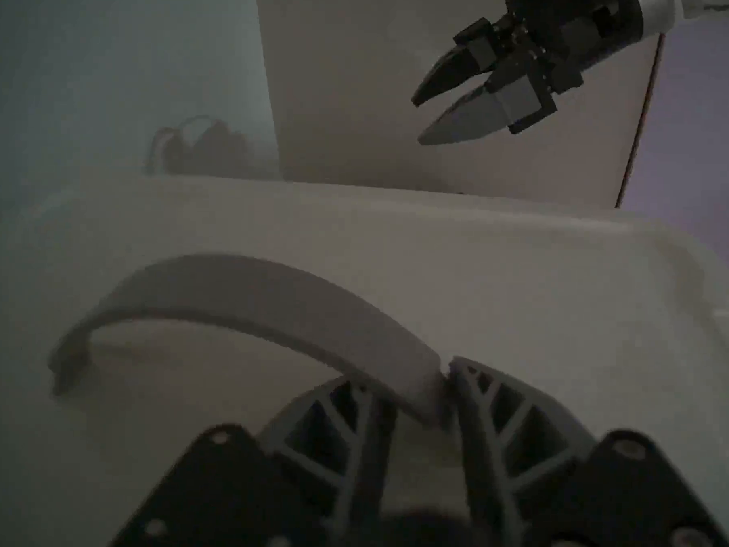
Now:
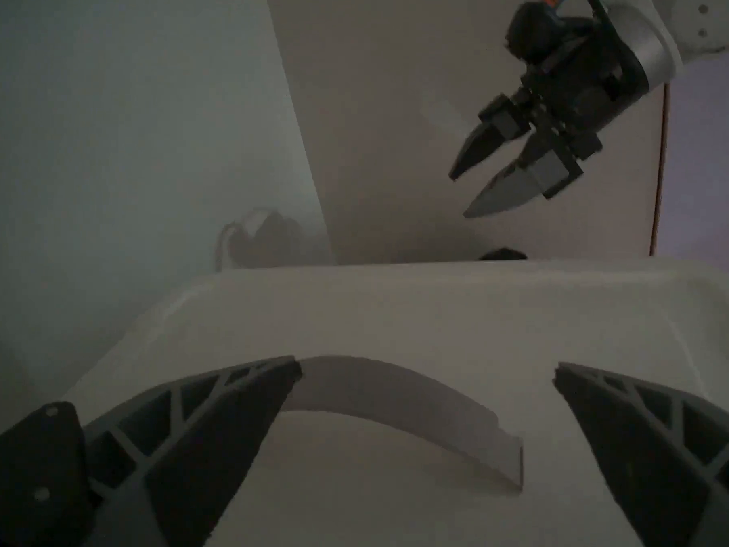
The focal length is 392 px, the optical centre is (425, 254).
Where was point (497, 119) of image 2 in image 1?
[474, 45]
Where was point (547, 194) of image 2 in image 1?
[514, 128]
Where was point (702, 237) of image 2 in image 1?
[668, 211]
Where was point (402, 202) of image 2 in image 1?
[362, 130]
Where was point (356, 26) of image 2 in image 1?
out of view
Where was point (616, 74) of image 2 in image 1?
[611, 9]
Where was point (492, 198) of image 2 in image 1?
[451, 120]
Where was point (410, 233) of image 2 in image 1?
[367, 166]
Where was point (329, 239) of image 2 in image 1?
[280, 164]
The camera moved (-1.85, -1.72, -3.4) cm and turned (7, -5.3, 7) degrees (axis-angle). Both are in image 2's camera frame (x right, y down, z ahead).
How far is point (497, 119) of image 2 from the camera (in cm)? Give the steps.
Same point in image 1: (474, 45)
Lens distortion: too large to triangulate
Depth by eye ≈ 36.6 cm
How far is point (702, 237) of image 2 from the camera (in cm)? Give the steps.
Same point in image 1: (668, 211)
Lens distortion: too large to triangulate
Depth by eye ≈ 50.0 cm
